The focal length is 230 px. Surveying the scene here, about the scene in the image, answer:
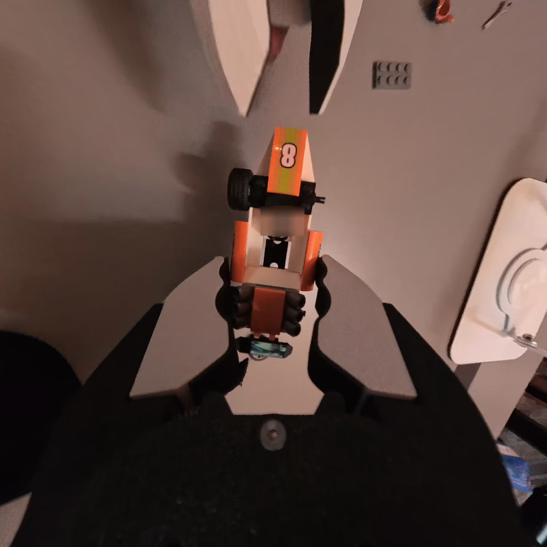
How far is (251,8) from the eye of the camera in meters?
0.067

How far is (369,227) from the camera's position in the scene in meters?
0.207

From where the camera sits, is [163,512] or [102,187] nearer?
[163,512]

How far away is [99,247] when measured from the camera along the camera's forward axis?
0.151 metres

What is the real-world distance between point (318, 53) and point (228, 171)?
8.3cm

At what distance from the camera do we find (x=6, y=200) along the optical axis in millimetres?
132

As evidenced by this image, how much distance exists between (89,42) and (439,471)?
225 millimetres

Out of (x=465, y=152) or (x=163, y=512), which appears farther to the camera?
(x=465, y=152)

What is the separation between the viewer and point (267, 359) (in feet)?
0.703

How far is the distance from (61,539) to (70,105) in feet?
0.603

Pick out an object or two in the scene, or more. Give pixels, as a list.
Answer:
- orange car (275, 236)

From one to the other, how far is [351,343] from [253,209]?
0.081 meters

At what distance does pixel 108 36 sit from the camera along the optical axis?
126 millimetres

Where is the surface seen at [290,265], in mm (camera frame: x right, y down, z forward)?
(10, -5, 129)

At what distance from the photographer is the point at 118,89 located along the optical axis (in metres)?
0.133

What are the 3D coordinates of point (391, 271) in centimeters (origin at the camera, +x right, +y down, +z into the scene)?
(11.8, -0.2, 22.9)

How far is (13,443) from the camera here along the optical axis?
5.91 inches

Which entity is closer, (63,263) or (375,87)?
(63,263)
